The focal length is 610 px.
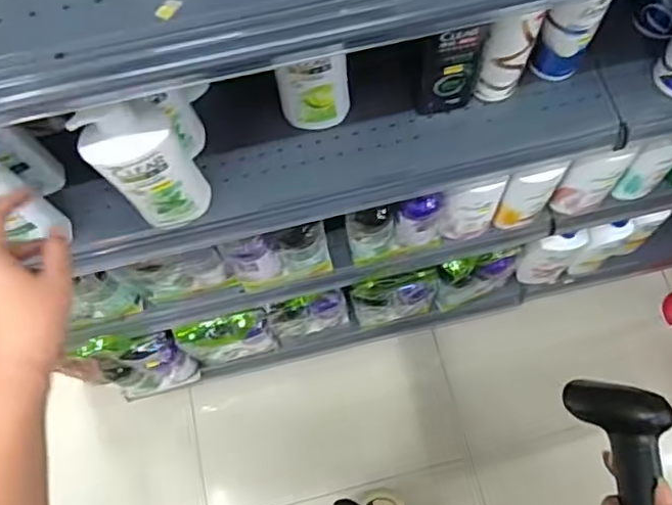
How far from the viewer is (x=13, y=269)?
0.46 meters

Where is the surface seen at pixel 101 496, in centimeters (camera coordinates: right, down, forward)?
(-51.7, 53.9, 140.5)

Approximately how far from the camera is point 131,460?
1434 mm

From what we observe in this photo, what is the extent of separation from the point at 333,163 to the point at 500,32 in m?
0.26

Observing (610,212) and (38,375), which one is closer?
(38,375)

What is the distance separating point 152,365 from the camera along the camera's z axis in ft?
3.88

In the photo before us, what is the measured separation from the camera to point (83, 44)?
457 mm

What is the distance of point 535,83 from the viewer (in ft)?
2.55

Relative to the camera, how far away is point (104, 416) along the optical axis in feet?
4.73

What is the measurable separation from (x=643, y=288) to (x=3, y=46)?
1.42m

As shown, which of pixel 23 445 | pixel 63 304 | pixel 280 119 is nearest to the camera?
pixel 23 445

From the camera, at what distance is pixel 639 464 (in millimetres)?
481

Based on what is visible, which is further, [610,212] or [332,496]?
[332,496]

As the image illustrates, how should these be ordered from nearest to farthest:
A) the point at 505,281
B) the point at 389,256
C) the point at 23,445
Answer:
the point at 23,445, the point at 389,256, the point at 505,281

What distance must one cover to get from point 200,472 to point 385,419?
0.45 metres

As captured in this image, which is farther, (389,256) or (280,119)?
(389,256)

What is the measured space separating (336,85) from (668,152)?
1.852 feet

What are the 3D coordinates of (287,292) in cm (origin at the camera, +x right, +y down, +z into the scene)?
(-8.6, 7.2, 112.3)

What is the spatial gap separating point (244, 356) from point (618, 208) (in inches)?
31.01

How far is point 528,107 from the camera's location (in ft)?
2.59

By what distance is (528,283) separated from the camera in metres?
1.33

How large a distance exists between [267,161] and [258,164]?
0.040 feet

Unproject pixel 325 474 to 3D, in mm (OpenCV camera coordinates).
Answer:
(-21, 482, 1355)
